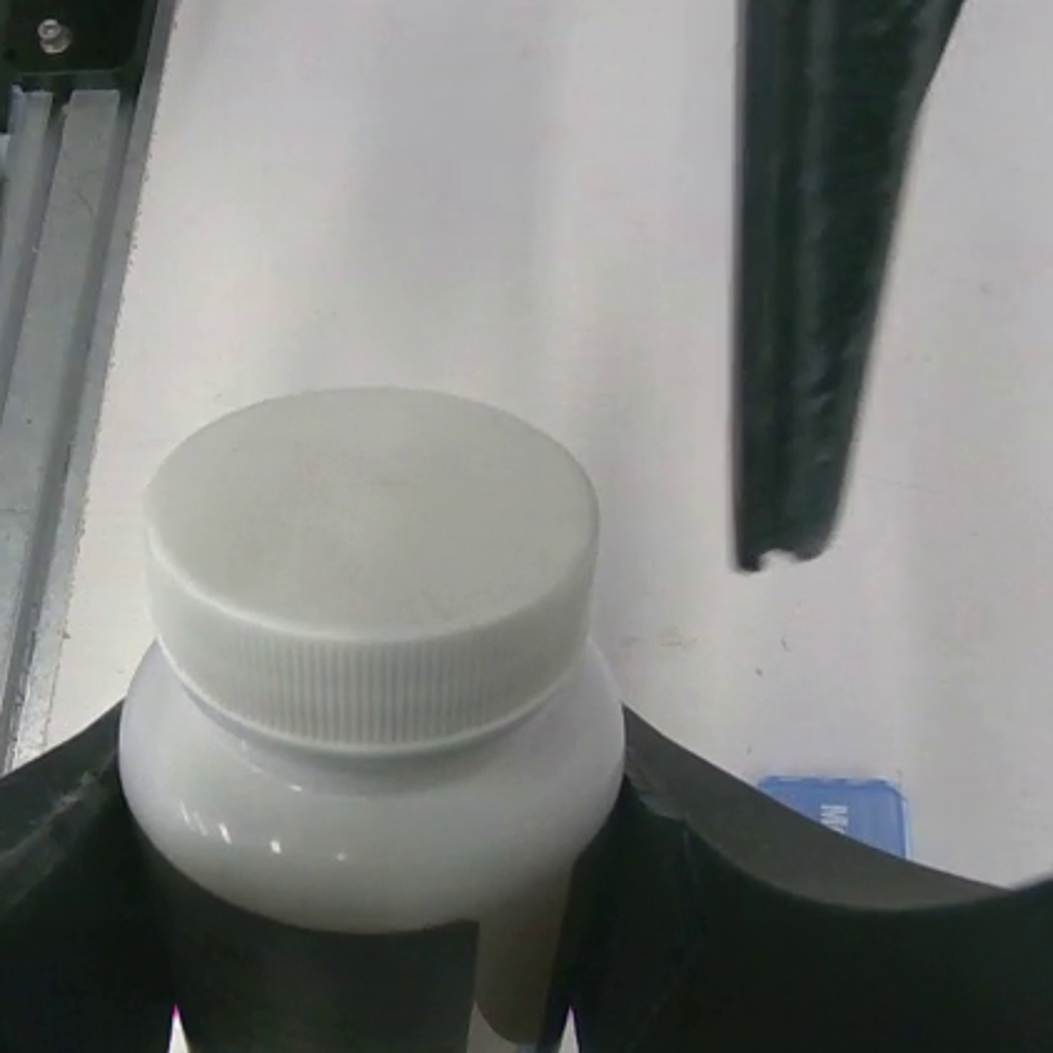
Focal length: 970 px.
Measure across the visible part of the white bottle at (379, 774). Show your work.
Actual span ~ 4.8 cm
Opposite edges: (123, 774), (620, 774)
Apparent span = 620 - 123 = 497 px
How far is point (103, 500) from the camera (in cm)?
34.3
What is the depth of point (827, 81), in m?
0.059
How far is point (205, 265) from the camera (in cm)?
36.5
